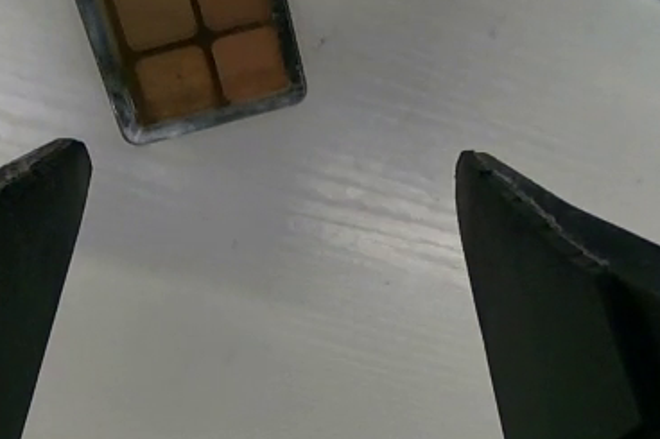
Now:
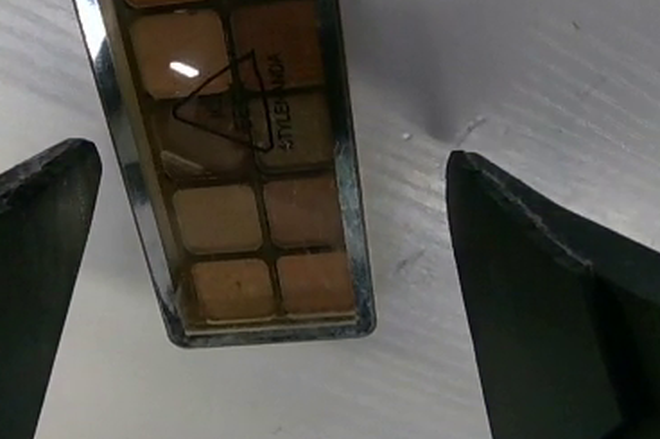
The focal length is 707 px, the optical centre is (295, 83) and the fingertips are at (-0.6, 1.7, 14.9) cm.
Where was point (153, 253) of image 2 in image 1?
[99, 53]
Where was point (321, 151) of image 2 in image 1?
out of view
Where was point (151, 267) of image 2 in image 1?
[100, 65]
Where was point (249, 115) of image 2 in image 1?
out of view
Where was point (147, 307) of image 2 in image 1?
[98, 104]
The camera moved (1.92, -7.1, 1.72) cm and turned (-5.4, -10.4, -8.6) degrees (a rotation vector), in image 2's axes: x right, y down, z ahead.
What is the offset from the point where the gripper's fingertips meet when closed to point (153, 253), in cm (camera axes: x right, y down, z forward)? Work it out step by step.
Match in image 1: (99, 53)
Lens distortion: small
Corrected for the turn = (99, 53) rotated by (5.4, 10.4, 8.6) degrees = (242, -31)
Disparity in y = -31 − 253 = -284 px
Pixels from centre = -31 − 83 = -114 px
Depth = (focal length × move down − pixels from centre × move ahead) ÷ disparity = (707 × (-7.1) − (-114) × 1.72) ÷ (-284) = (-5019.7 − (-196.08)) ÷ (-284) = -4823.62 ÷ (-284) = 17.0 cm
Right of the camera = (x − centre x) × depth ÷ focal length = (153 − 295) × 17.0 ÷ 707 = -3.4 cm
Down from the camera = (y − centre y) × depth ÷ focal length = (253 − 83) × 17.0 ÷ 707 = 4.1 cm
From the fingertips = (right, down, depth) − fingertips = (-3.4, 4.1, 17.0) − (-0.6, 1.7, 14.9) = (-2.8, 2.4, 2.1) cm
Between the fingers? no
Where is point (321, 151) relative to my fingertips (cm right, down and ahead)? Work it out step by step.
Match in image 1: out of view, so can't triangulate
Depth by eye ≈ 15.6 cm
Right of the camera = (x − centre x) × depth ÷ focal length = (321 − 295) × 15.6 ÷ 707 = 0.6 cm
Down from the camera = (y − centre y) × depth ÷ focal length = (151 − 83) × 15.6 ÷ 707 = 1.5 cm
From the fingertips = (right, down, depth) − fingertips = (0.6, 1.5, 15.6) − (-0.6, 1.7, 14.9) = (1.2, -0.2, 0.7) cm
Between the fingers? maybe
